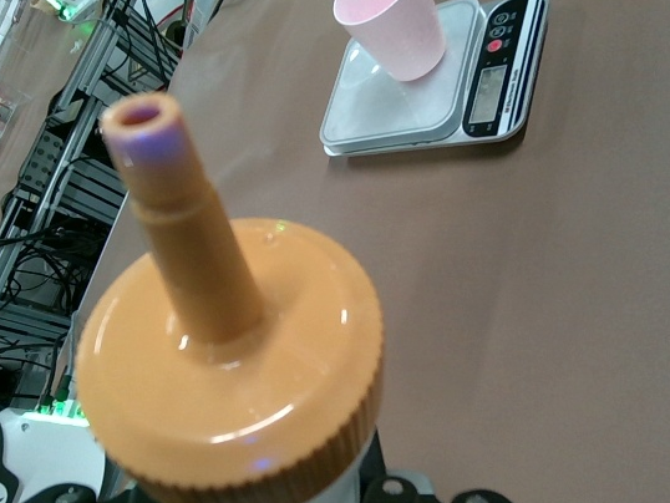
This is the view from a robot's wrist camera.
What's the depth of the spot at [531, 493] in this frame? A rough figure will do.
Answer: Around 29cm.
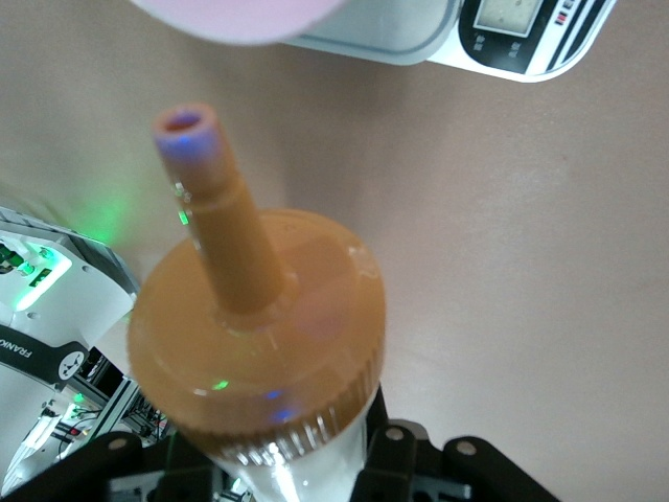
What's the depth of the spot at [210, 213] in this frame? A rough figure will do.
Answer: Around 7cm.
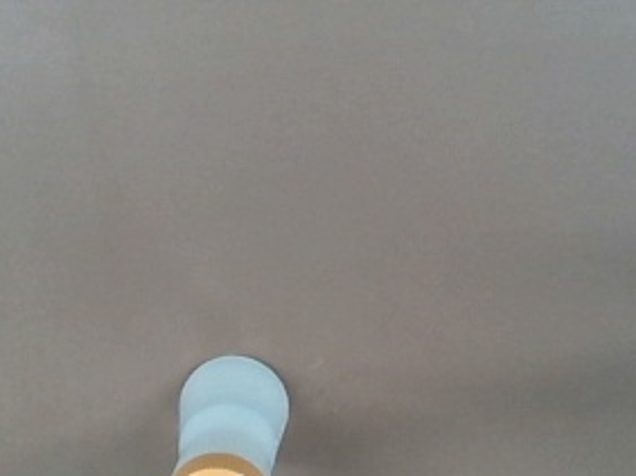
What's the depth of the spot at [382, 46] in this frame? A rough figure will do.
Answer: Around 53cm.
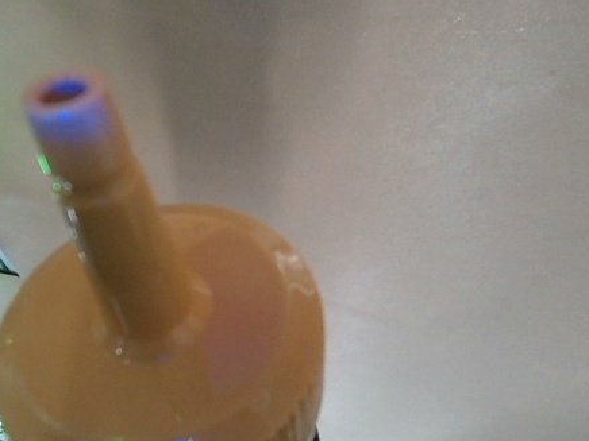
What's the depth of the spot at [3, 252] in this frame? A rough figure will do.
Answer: Around 56cm.
